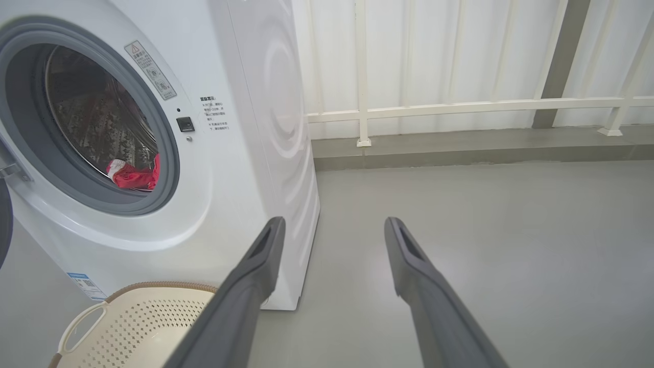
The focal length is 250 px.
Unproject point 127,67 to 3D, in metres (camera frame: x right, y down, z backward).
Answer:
(-0.284, -0.197, -0.348)

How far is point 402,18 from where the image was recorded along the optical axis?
107.6cm

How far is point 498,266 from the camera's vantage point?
67.8 cm

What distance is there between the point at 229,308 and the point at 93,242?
679mm

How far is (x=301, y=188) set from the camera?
0.693 metres

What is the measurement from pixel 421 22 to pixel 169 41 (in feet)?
3.735

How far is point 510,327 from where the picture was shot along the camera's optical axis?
53.8 cm

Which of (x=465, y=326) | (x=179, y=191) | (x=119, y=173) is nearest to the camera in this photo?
(x=465, y=326)

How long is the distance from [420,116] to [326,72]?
1.836ft

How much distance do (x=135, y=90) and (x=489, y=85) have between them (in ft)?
4.462

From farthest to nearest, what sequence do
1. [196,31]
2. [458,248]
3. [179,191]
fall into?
[458,248] → [179,191] → [196,31]

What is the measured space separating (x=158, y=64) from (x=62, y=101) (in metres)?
0.379

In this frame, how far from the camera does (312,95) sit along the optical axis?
1284 mm

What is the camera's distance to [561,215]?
2.669 feet

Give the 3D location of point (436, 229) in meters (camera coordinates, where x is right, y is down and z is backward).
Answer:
(0.364, 0.082, -0.833)

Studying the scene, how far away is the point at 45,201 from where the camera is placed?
1.675 feet

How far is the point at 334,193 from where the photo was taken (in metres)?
1.101

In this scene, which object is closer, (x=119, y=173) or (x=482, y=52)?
(x=119, y=173)

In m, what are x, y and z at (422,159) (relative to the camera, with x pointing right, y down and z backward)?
(0.459, -0.216, -1.202)

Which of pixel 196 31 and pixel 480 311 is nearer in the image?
pixel 196 31

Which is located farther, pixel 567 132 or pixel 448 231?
pixel 567 132

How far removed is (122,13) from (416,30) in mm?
1154

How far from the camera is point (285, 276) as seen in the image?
0.533 meters
